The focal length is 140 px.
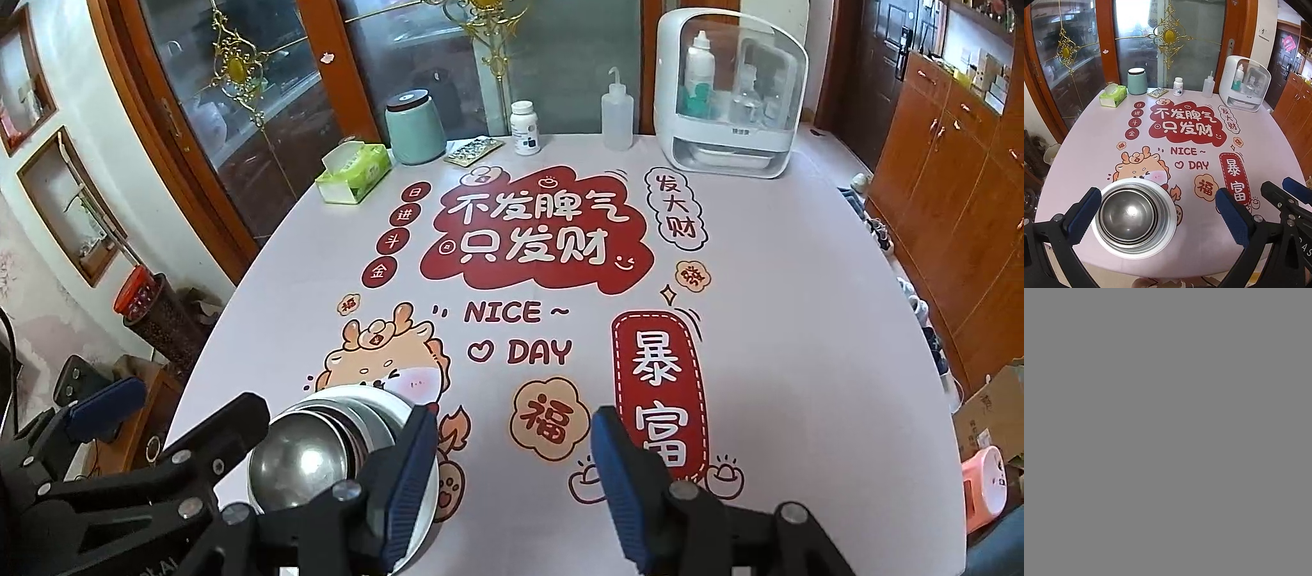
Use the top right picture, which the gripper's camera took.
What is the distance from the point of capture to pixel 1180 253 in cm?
25.7

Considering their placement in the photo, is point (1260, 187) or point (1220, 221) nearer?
point (1220, 221)

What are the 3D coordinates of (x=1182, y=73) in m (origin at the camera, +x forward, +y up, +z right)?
(0.749, 0.426, 0.094)

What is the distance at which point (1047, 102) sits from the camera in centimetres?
81.0

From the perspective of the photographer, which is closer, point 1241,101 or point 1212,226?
point 1212,226

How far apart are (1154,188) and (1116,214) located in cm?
13.7

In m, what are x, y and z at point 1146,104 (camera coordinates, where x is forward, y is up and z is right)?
(0.649, 0.195, -0.102)

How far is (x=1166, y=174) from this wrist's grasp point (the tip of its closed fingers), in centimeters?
28.6

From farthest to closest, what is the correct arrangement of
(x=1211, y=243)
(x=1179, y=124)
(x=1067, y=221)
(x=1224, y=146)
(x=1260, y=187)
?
(x=1179, y=124) > (x=1224, y=146) > (x=1260, y=187) > (x=1211, y=243) > (x=1067, y=221)

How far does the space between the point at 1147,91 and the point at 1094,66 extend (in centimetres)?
41.6

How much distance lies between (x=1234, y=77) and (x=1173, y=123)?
1.348 ft

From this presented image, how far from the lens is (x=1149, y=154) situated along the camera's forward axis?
45.3 cm

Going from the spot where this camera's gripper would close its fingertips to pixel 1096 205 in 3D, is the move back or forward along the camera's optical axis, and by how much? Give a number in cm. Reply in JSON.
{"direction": "back", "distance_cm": 3.7}

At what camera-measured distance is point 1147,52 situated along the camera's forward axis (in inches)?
25.18

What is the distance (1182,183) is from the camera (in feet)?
1.284

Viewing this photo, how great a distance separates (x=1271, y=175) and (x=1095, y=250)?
2.149ft

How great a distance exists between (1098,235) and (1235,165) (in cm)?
48.7

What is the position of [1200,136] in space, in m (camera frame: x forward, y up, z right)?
(0.524, 0.028, 0.126)

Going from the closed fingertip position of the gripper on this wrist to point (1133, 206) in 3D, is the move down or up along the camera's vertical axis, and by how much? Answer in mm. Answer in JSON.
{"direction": "down", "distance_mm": 89}

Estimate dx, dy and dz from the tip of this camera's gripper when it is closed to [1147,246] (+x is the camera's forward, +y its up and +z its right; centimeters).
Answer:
(12.5, -20.4, -3.4)

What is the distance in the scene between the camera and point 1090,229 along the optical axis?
272 mm

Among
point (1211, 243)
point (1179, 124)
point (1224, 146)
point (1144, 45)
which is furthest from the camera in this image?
point (1144, 45)

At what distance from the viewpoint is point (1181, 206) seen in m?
0.345

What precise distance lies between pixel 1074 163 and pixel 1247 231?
20.25 inches

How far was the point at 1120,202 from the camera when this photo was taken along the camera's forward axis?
0.257 meters

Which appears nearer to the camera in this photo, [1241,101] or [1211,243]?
[1211,243]

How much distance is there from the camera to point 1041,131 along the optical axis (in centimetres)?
97.8
